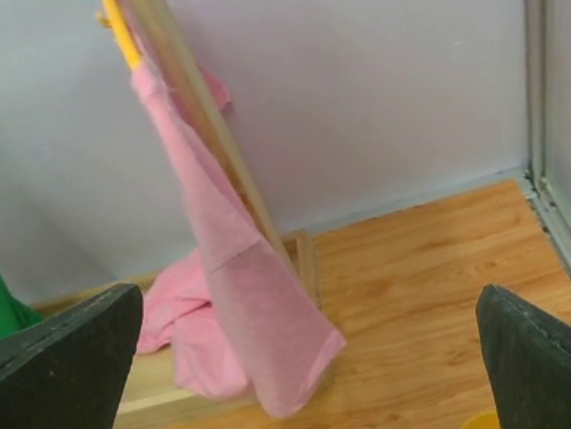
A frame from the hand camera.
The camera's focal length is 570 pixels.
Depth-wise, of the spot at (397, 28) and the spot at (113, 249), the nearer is the spot at (397, 28).
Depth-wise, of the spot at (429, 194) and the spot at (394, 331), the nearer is the spot at (394, 331).
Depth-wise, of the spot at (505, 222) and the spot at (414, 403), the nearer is the spot at (414, 403).
